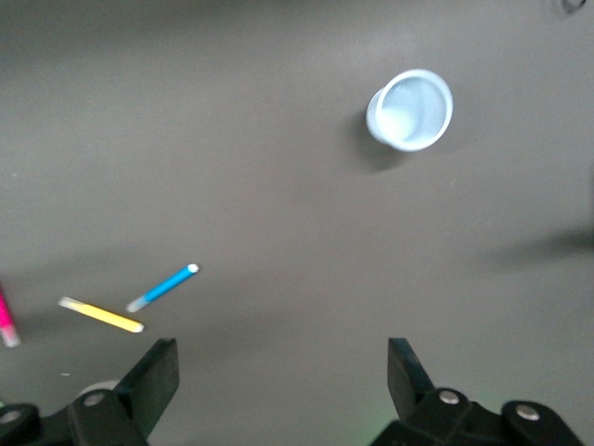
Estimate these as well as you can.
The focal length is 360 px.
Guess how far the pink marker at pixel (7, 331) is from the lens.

588 mm.

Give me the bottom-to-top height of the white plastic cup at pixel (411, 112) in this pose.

102 mm.

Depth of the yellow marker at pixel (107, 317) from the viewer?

581 mm.

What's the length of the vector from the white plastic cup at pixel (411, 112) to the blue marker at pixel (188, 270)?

411 mm.

